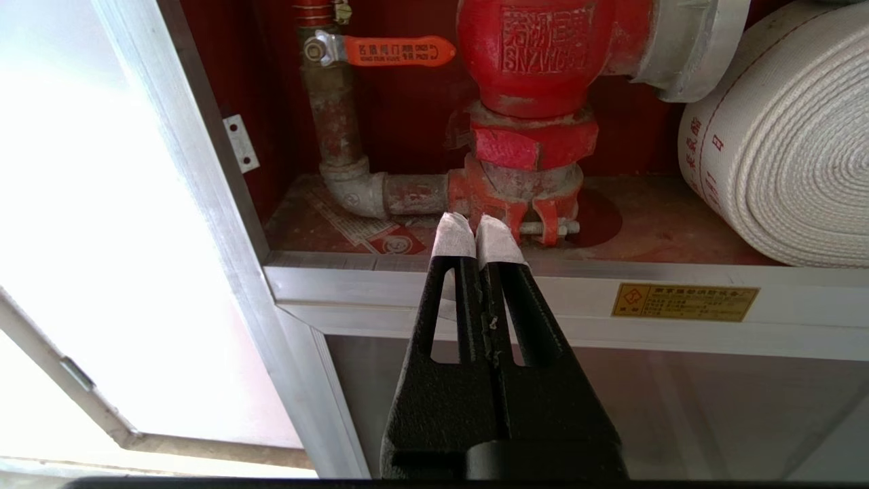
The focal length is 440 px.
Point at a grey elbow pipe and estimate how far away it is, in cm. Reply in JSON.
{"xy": [352, 187], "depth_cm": 37.0}
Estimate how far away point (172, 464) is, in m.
1.070
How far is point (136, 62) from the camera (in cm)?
24.5
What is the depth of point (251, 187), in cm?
37.3
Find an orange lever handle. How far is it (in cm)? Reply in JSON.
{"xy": [397, 50], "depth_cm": 27.4}
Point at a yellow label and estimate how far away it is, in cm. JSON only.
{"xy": [685, 302], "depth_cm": 31.3}
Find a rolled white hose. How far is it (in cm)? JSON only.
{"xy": [788, 149], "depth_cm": 27.7}
